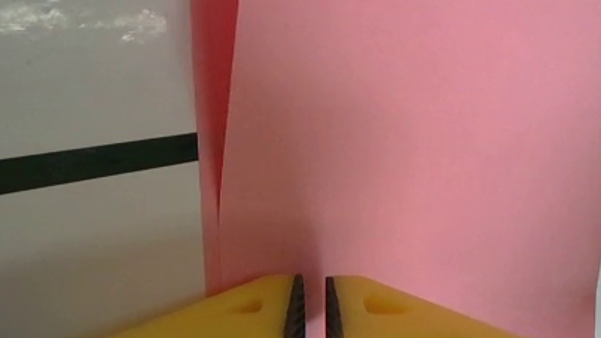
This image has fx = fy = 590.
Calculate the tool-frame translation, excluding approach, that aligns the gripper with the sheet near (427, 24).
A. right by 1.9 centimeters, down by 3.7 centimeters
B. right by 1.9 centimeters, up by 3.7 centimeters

B.

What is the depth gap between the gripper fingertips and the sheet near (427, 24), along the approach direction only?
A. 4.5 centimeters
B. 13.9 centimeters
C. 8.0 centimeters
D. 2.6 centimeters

D.

